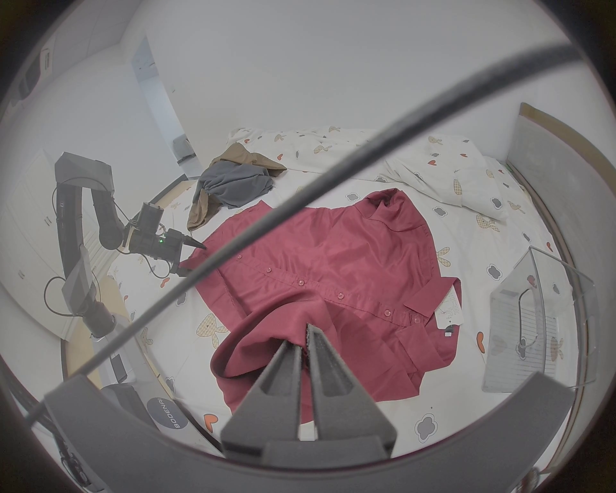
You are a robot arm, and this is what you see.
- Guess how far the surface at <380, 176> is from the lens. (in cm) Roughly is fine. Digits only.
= 56
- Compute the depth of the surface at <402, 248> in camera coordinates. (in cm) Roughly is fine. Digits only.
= 35
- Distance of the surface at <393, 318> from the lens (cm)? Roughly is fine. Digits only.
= 27
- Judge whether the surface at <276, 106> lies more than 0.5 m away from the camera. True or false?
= True
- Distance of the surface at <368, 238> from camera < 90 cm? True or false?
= True
